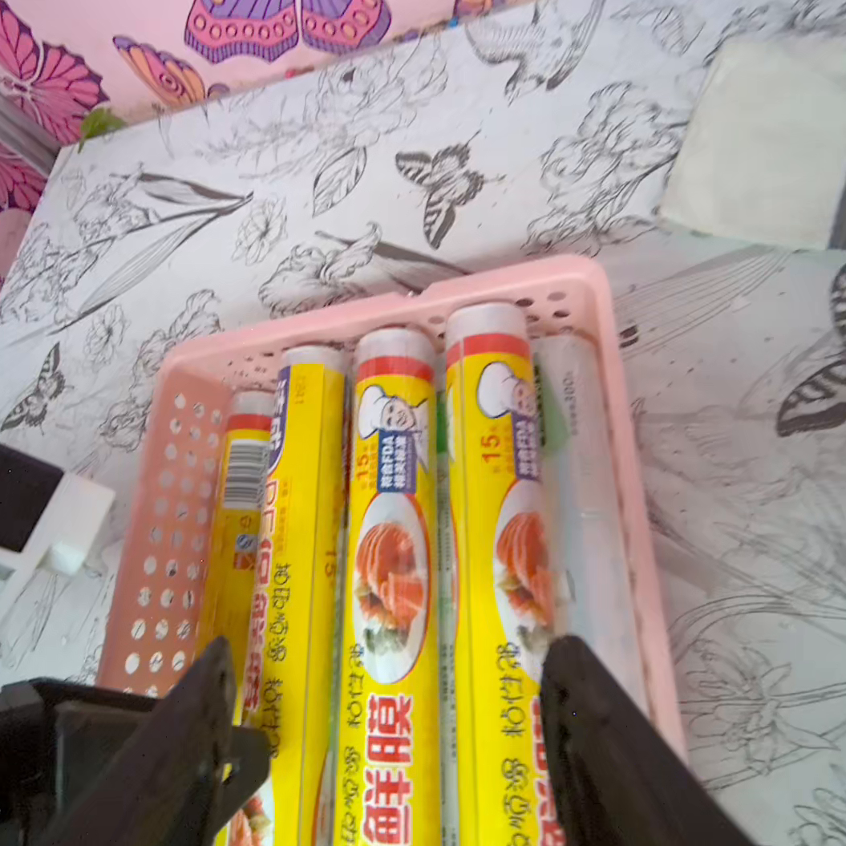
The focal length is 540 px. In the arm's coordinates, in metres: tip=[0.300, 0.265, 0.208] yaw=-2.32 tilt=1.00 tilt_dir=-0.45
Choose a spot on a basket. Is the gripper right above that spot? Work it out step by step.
Basket: at (557, 286)
Spot straight below the gripper: (532, 668)
Offset right in the image ≈ 0.026 m
Offset up in the image ≈ 0.145 m
Image right, in the arm's axes = (cos(yaw), sin(yaw)) = (cos(-2.32), sin(-2.32)) = (-0.681, -0.732)
Image up, in the arm's axes = (-sin(yaw), cos(yaw)) = (0.732, -0.681)
Move = offset right × image right + offset up × image up = 0.026 × (-0.681, -0.732) + 0.145 × (0.732, -0.681) = (0.088, -0.118) m
Target = tip + move = (0.300, 0.265) + (0.088, -0.118) = (0.388, 0.147) m
Distance to move = √(0.088² + (-0.118)²) = 0.147 m
Lined up (within 0.02 m)? 0.147 ≥ 0.02, so no
